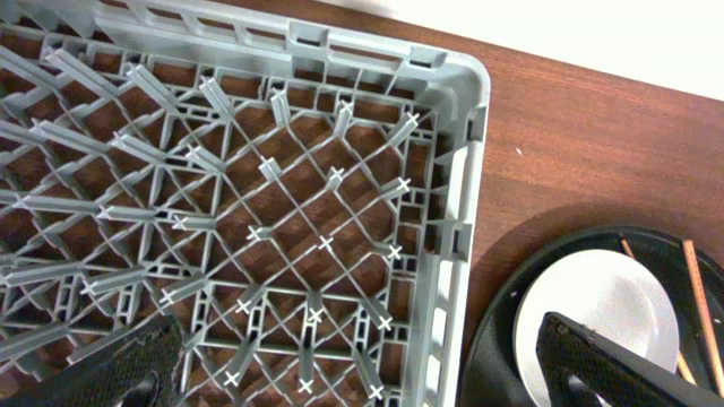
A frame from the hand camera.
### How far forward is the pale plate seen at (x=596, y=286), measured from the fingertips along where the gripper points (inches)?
9.6 in.

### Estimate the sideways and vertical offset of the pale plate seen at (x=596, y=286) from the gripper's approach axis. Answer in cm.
You'd move 25.2 cm to the right and 18.0 cm down.

